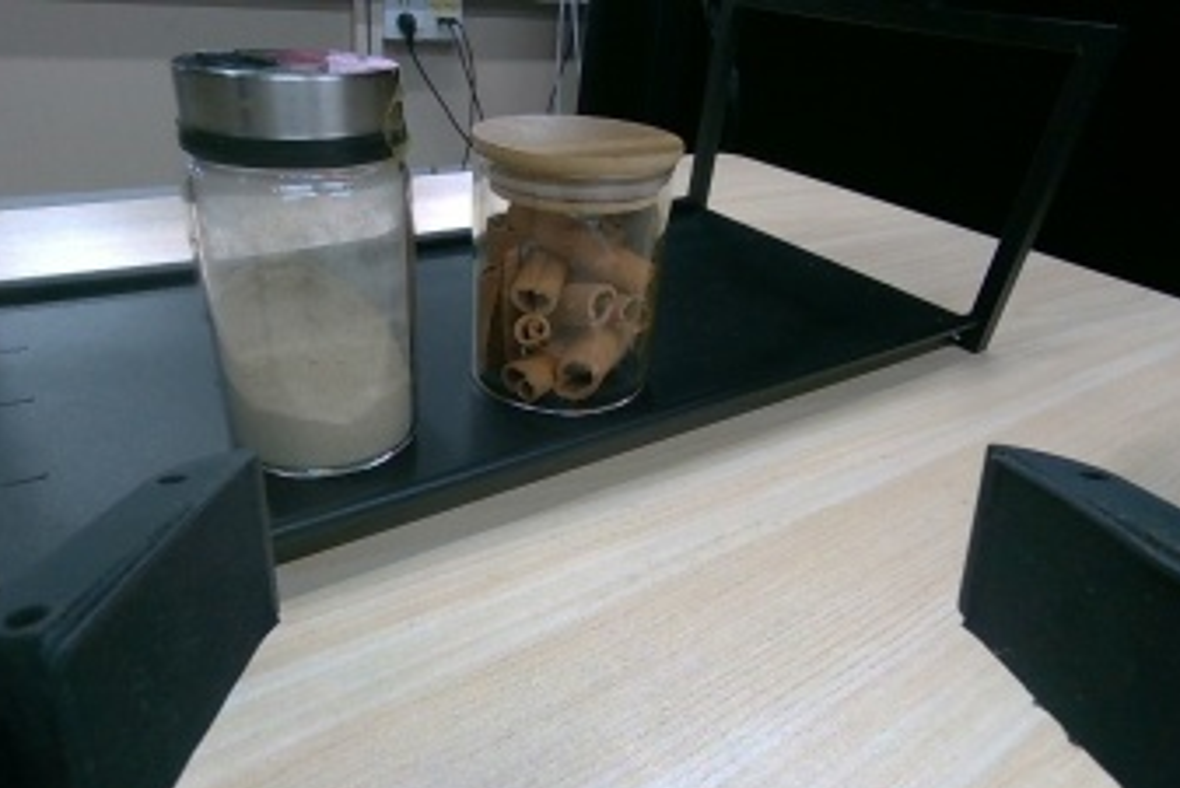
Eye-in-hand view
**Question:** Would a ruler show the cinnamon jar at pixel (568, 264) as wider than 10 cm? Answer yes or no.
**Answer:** No.

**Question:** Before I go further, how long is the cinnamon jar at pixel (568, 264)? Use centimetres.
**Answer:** Roughly 12.4 cm.

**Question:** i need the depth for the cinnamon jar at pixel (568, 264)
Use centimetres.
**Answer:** Roughly 29.5 cm.

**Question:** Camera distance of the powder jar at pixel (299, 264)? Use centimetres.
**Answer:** Roughly 22.9 cm.

